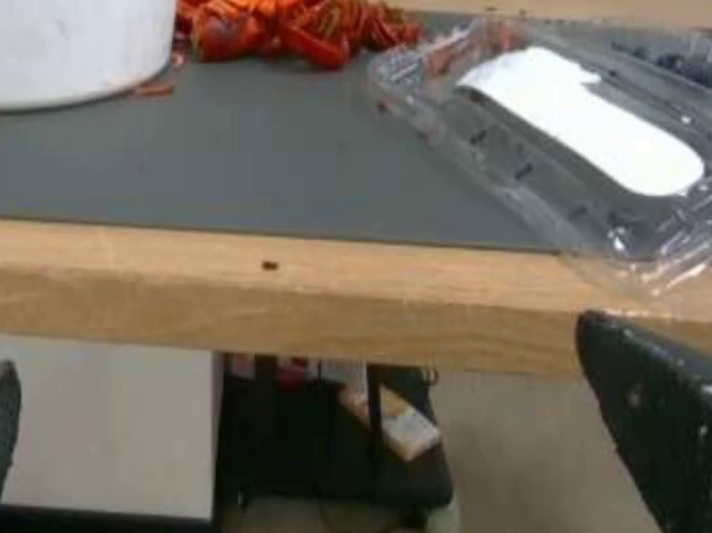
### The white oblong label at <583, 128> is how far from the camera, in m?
0.306 metres.

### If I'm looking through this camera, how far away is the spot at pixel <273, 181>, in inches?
11.6 inches.

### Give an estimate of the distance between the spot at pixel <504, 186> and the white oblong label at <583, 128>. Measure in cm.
3.9 centimetres.

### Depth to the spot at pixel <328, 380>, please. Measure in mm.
1387 millimetres.

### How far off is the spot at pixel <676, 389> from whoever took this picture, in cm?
9.9 centimetres.

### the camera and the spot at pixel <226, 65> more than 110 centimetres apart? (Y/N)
N.

